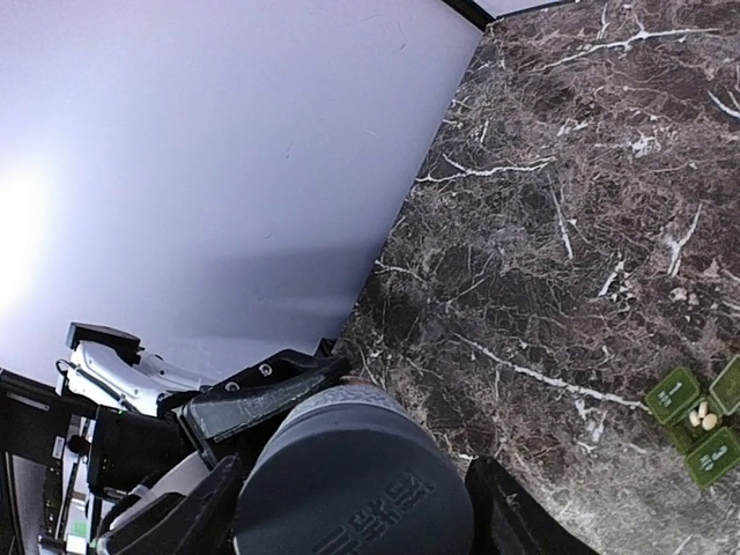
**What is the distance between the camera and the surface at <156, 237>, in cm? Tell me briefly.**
Measured from the camera, the surface at <156, 237> is 60.2 centimetres away.

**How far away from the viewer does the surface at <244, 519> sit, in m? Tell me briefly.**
The surface at <244, 519> is at a depth of 0.075 metres.

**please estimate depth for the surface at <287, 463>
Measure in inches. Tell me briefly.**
The camera sees the surface at <287, 463> at a depth of 3.2 inches.

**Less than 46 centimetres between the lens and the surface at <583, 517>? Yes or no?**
yes

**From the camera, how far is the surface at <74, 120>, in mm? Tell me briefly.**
Relative to the camera, the surface at <74, 120> sits at a depth of 488 millimetres.

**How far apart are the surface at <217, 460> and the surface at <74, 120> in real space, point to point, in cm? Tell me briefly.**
The 3D distance between the surface at <217, 460> and the surface at <74, 120> comes to 61.0 centimetres.

